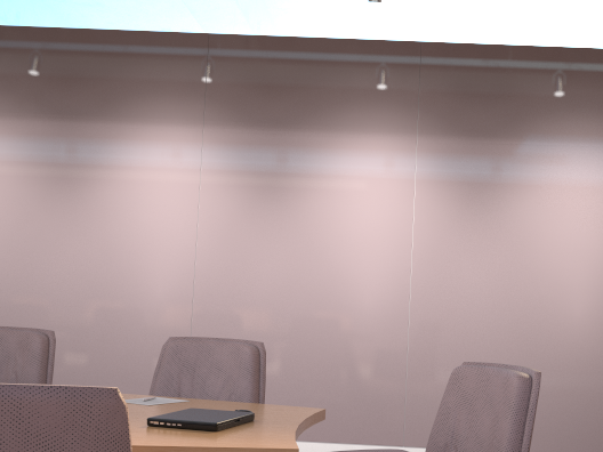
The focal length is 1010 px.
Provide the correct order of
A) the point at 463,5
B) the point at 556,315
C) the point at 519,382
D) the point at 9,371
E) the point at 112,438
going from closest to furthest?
the point at 112,438 → the point at 519,382 → the point at 9,371 → the point at 556,315 → the point at 463,5

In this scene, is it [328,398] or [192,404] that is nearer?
[192,404]

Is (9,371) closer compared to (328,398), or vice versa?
(9,371)

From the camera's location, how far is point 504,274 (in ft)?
23.4

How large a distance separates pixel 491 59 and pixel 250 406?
4315mm

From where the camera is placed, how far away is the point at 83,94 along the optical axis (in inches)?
297

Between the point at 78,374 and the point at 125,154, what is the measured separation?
162 centimetres

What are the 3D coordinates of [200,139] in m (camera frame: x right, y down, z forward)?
(-0.73, -0.63, 7.43)

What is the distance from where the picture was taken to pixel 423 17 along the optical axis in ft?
25.1

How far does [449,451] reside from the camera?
3.54m

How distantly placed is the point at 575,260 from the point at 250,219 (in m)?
2.34

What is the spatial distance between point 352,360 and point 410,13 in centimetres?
266

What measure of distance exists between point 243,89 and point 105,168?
3.80 feet

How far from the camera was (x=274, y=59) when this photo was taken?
7415mm

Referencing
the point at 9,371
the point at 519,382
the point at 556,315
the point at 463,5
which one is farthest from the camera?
the point at 463,5

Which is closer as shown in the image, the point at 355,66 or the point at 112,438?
the point at 112,438

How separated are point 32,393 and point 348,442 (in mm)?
5237

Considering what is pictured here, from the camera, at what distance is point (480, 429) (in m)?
3.44

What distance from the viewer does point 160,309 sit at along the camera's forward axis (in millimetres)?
7364

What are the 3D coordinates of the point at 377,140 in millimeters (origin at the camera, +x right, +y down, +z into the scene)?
(551, -616, 7301)

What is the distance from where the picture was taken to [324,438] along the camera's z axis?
7.19m

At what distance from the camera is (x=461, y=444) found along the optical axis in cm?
350

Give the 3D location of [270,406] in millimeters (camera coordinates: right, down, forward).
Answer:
(-113, 661, 3719)
